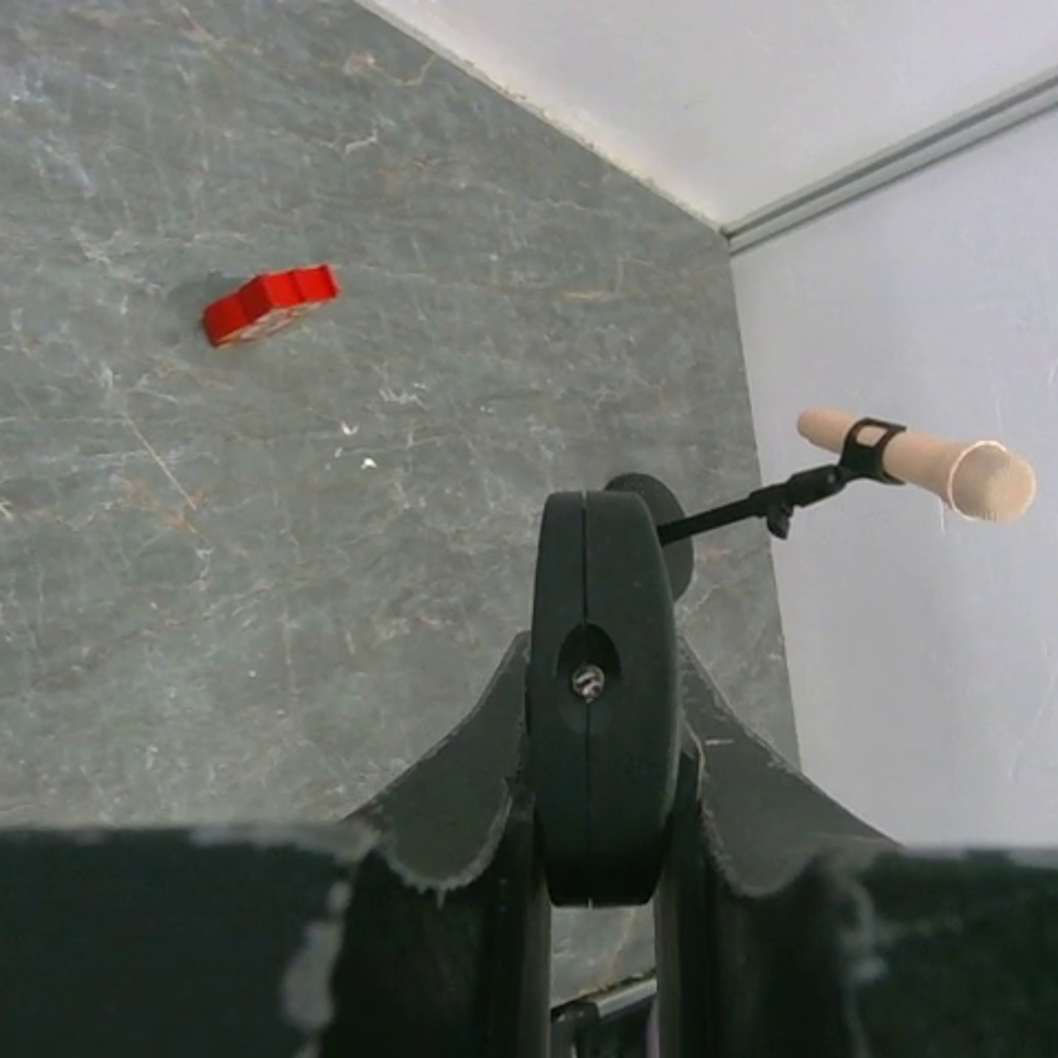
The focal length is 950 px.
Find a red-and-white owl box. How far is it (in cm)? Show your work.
Position in the image: (278, 296)
Endpoints: (208, 332), (330, 271)
Apparent size = √((330 - 208)² + (332 - 271)²) = 136 px
True size ≈ 7.4 cm
Depth = focal length · true size / apparent size = 950 · 7.4 / 136 = 51.7 cm
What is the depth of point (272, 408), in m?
0.552
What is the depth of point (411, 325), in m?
0.654
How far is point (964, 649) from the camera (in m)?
0.889
